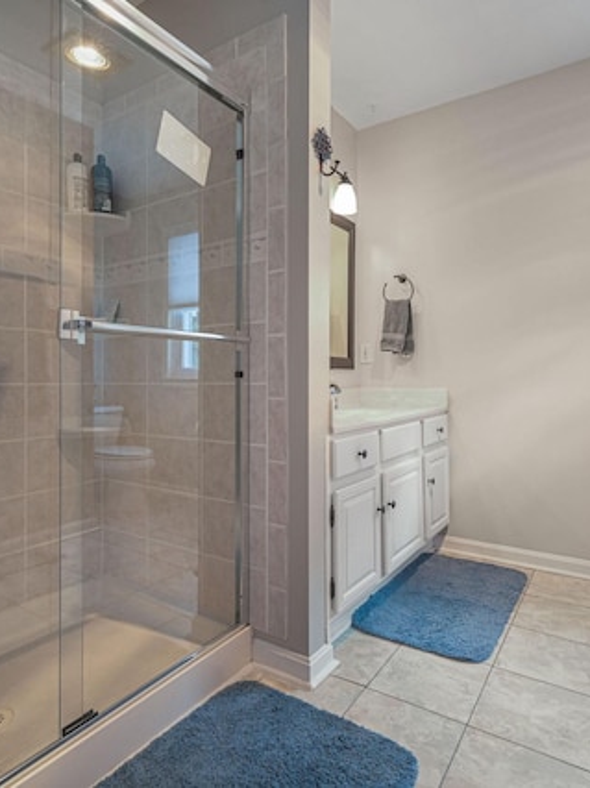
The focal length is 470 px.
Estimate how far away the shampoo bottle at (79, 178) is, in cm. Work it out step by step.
Edges: (78, 152), (78, 212)
Actual span: about 21.9 cm
Span in the image = 212 - 152 = 60 px
Depth = focal length * actual span / span in the image = 470 * 21.9 / 60 = 171.6 cm
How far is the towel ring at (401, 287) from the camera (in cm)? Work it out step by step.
Edges: (381, 290), (417, 290)
Actual span: about 20.9 cm
Span in the image = 417 - 381 = 36 px
Depth = focal length * actual span / span in the image = 470 * 20.9 / 36 = 272.9 cm
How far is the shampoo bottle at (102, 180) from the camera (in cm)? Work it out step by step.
Edges: (101, 154), (103, 213)
Actual span: about 22.1 cm
Span in the image = sqrt((103 - 101)^2 + (213 - 154)^2) = 59 px
Depth = focal length * actual span / span in the image = 470 * 22.1 / 59 = 176.1 cm
